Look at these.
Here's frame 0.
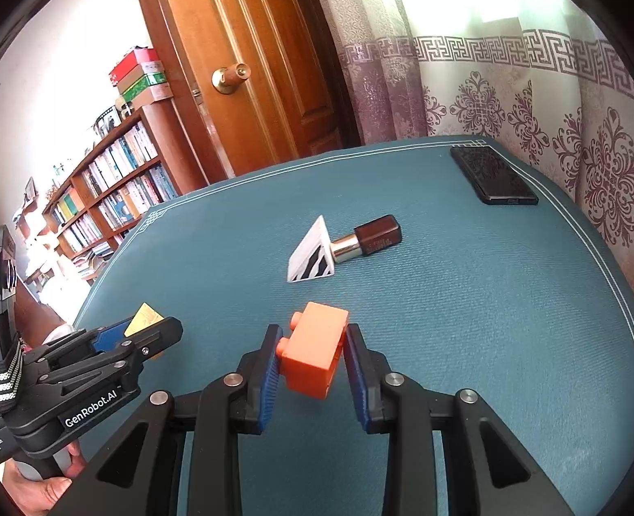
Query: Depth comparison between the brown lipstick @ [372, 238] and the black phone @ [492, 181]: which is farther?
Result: I think the black phone.
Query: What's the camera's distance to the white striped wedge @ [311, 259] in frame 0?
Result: 18.8 cm from the camera.
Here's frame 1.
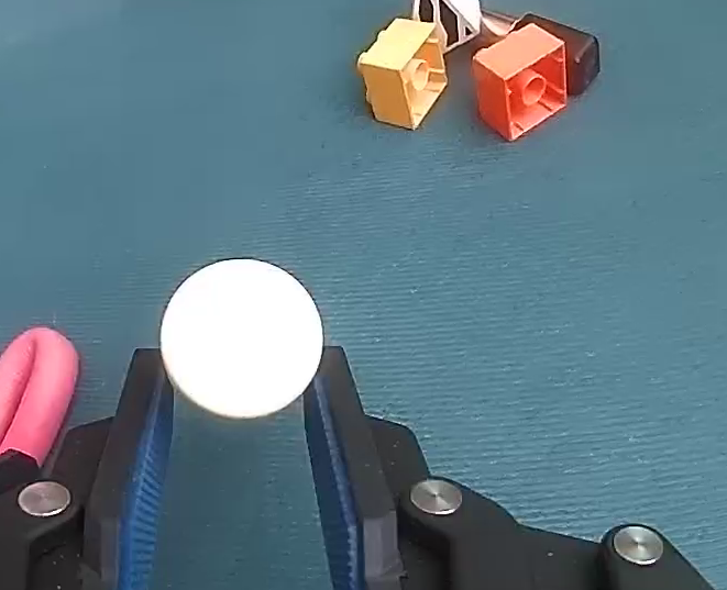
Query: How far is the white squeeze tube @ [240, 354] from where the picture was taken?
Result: 11.0 cm.
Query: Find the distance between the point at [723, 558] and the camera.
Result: Somewhere near 15.0 cm.
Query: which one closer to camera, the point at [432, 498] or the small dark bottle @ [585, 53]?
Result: Should be the point at [432, 498].
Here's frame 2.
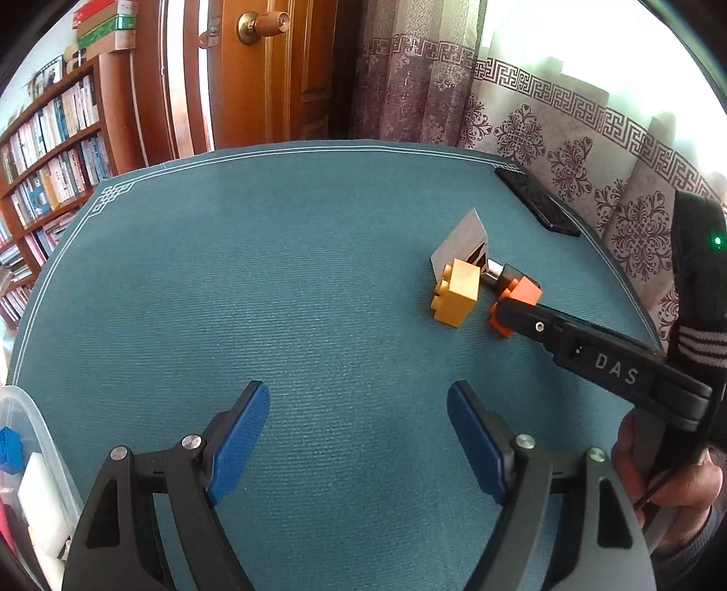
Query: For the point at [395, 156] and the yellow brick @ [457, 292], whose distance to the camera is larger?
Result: The point at [395, 156] sits farther back.
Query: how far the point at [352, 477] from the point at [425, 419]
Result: Around 5.1 cm, point to point.
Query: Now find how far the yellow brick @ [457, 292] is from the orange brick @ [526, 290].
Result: Estimated: 5.2 cm.
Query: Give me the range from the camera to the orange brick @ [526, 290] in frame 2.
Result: It's roughly 16.2 cm from the lens.
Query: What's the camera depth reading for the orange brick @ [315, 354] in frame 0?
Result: Around 9.4 cm.
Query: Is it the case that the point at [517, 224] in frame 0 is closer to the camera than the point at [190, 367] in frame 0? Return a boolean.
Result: false
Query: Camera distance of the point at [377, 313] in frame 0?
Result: I'd say 15.7 cm.
